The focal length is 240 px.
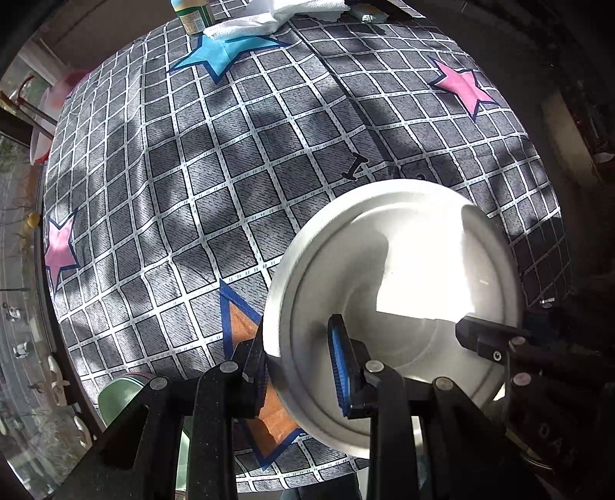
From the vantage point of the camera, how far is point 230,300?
0.601 ft

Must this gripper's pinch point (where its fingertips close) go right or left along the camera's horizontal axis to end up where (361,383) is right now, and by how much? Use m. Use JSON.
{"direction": "right", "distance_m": 0.021}

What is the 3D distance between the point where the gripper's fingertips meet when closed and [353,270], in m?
0.042

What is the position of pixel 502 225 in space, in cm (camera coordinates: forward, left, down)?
(18.5, -21.3, -3.9)

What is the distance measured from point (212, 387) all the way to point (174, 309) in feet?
0.467

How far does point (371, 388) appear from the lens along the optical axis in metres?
0.071

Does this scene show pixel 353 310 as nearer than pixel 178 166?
Yes

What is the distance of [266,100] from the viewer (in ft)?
0.621

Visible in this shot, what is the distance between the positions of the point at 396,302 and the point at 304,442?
0.163 meters

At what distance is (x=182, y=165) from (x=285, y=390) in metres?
0.204

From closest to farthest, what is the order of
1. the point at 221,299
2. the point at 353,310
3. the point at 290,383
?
the point at 290,383
the point at 353,310
the point at 221,299

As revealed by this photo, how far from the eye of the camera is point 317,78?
0.191m

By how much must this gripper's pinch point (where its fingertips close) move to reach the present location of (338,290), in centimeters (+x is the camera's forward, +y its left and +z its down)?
(0.3, -2.0, -1.9)

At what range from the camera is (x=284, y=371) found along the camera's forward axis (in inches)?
4.00

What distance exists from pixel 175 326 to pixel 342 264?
0.155 metres

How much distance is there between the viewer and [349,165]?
18.7 cm

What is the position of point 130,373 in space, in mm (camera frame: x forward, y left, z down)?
(175, 179, 115)

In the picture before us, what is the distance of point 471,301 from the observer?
0.392ft

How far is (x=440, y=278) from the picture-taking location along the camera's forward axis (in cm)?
12.9

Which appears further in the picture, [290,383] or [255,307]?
[255,307]

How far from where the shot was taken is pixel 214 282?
18.3 centimetres

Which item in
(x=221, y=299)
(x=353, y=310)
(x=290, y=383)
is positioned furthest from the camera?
(x=221, y=299)

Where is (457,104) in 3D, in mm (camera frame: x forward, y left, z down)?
(191, -186, -190)

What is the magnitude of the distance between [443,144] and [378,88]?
9.0 cm

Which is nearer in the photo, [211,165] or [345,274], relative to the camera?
[345,274]

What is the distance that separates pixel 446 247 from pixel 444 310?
42 mm

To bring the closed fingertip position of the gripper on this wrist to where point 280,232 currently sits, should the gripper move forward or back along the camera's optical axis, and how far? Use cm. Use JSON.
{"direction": "forward", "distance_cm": 5.3}
